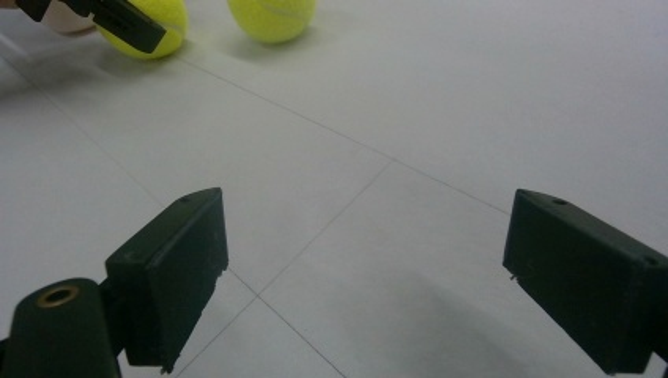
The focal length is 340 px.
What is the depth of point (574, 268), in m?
0.072
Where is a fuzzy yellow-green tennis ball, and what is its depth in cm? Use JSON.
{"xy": [274, 19], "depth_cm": 24.1}
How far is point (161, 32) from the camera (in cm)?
24.4
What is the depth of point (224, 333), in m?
0.128
